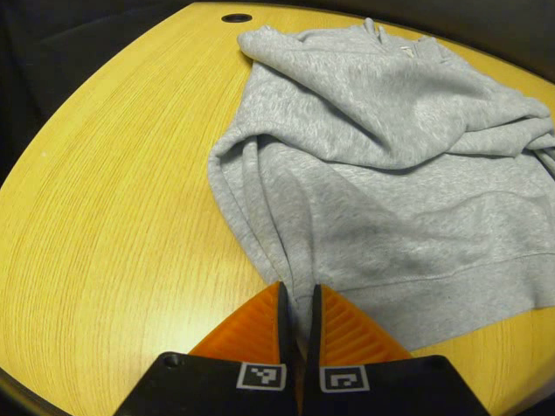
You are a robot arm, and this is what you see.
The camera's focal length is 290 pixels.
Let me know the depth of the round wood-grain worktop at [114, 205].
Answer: 17.7 centimeters
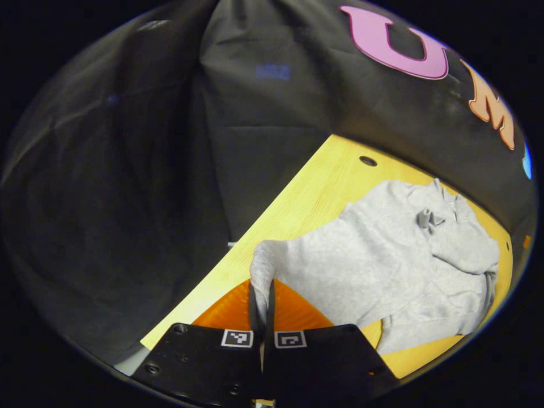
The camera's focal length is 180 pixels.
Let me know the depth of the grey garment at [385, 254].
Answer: 20.4 centimeters
